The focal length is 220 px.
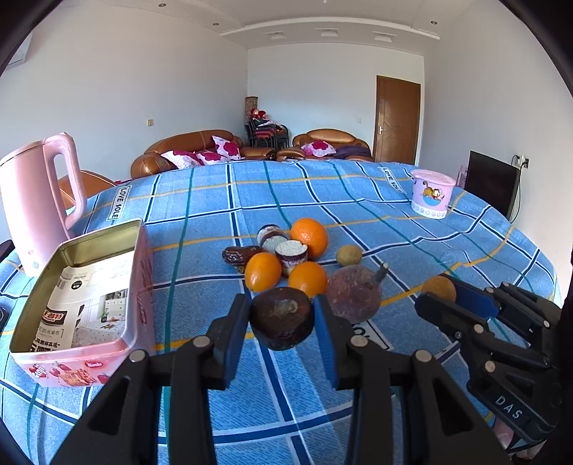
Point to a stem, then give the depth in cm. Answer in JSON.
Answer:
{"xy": [355, 293], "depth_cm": 15.1}

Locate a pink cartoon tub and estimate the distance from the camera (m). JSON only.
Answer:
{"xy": [432, 193], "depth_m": 0.345}

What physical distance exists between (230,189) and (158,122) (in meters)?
2.702

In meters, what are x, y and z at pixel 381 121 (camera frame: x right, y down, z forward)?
(1.900, -2.326, 3.335)

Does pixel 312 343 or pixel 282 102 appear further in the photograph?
pixel 282 102

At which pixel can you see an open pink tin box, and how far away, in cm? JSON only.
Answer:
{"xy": [107, 343], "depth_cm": 9.3}

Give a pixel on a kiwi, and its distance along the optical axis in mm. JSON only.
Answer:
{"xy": [348, 255], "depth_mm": 228}

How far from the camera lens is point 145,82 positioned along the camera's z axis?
1706 millimetres

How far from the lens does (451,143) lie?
233.2cm

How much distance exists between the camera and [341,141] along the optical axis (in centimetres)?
334.9

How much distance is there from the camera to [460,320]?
0.294ft

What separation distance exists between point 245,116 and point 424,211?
4.421m

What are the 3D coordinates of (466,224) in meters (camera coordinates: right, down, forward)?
(0.383, -0.041, 0.329)

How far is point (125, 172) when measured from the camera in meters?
1.920

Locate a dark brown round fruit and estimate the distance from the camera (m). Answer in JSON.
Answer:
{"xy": [282, 318], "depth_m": 0.108}

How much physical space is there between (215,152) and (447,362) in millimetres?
3111

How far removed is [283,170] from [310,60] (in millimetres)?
4351

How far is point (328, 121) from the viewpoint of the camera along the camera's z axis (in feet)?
11.842

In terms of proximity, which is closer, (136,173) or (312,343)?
(312,343)

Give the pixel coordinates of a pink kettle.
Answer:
[39,200]

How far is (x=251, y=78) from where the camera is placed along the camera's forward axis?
11.680 ft

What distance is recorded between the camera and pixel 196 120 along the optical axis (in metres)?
2.743

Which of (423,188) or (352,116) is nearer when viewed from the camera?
(423,188)
